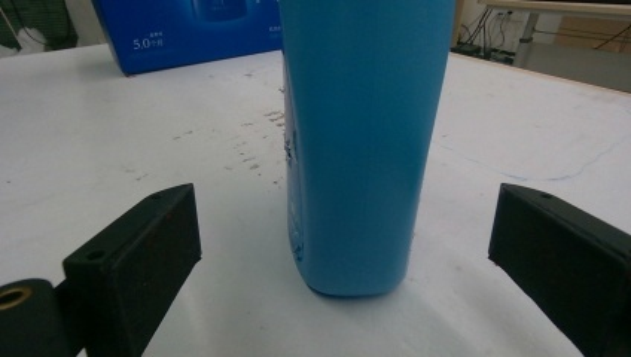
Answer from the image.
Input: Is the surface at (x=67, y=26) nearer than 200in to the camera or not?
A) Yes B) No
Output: A)
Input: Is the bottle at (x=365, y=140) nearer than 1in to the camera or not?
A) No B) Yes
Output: A)
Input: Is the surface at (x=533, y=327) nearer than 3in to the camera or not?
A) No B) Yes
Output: A)
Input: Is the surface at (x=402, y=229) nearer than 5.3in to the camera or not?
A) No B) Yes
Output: B)
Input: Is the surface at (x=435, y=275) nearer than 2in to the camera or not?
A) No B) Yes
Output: A)
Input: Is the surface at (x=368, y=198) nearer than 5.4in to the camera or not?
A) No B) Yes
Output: B)
